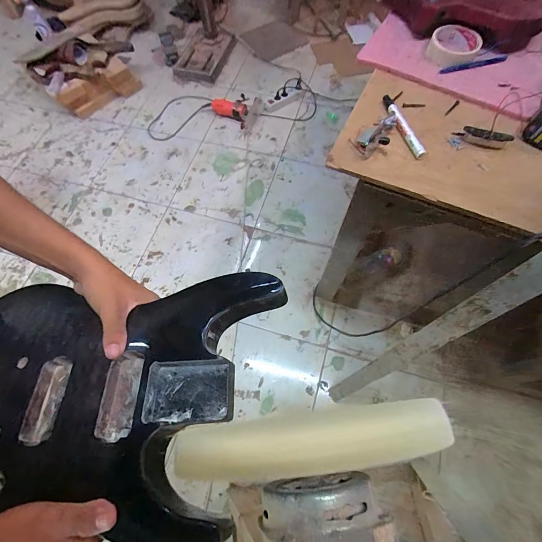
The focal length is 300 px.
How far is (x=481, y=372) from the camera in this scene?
992 millimetres

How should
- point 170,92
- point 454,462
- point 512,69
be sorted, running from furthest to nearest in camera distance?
point 170,92 > point 454,462 > point 512,69

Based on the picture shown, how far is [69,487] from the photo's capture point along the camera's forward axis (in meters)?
0.27

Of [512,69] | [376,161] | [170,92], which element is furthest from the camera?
[170,92]

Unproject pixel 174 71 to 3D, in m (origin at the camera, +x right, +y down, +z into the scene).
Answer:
(-0.512, -1.057, 1.615)

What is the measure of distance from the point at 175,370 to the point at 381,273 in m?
1.00

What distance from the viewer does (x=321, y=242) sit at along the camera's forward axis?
4.073 ft

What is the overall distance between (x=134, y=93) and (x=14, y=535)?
1.79 meters

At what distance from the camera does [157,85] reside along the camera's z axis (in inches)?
63.84

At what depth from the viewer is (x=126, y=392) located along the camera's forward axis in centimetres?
32.9

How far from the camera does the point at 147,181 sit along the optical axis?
1376mm

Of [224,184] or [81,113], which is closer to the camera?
[224,184]

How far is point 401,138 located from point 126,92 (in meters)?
1.57

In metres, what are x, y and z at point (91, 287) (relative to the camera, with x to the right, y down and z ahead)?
(-0.211, 0.019, 0.357)

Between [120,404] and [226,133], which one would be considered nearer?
[120,404]

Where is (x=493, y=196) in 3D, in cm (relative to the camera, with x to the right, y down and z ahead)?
(34.2, -11.4, 46.8)

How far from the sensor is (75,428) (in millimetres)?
305

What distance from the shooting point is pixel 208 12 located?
1.72 metres

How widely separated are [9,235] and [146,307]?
16.7 cm

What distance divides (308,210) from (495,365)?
34.13 inches

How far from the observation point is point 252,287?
350 mm

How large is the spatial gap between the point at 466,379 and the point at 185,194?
1.30 m

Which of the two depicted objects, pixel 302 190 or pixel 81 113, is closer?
pixel 302 190
